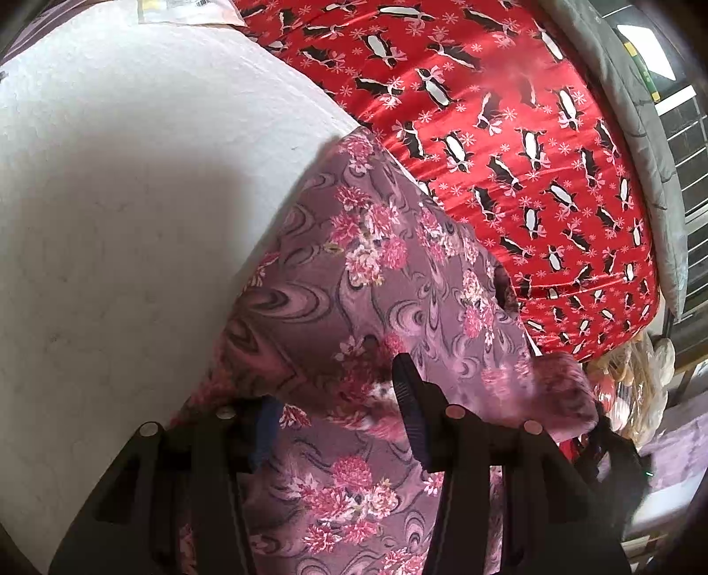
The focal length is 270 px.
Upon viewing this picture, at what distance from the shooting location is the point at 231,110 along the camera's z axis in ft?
0.55

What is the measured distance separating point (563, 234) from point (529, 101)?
0.637ft

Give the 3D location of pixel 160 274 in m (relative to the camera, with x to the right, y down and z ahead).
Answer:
(-0.089, -0.007, 0.112)

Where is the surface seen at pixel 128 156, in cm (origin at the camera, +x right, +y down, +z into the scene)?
(-12.9, -7.9, 11.2)

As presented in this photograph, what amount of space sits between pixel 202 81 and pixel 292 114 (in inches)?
3.57

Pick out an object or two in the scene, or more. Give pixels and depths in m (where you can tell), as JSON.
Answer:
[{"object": "paper sheet", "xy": [186, 9]}, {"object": "mauve floral garment", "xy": [376, 274], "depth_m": 0.152}, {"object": "red penguin-print cover", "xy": [509, 133], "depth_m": 0.238}]

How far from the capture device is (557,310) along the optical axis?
385 mm

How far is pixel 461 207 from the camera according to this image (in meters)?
0.34

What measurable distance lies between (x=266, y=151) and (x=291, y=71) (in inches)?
6.66

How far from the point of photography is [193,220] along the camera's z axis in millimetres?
130

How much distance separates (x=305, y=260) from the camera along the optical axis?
131 millimetres

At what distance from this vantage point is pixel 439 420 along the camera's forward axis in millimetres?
77

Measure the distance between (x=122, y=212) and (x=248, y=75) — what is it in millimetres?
191

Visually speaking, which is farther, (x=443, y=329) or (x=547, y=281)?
(x=547, y=281)

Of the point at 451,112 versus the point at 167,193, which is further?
the point at 451,112

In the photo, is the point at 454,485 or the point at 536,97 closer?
the point at 454,485

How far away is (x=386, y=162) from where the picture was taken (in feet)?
0.67

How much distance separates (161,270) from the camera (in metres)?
0.11
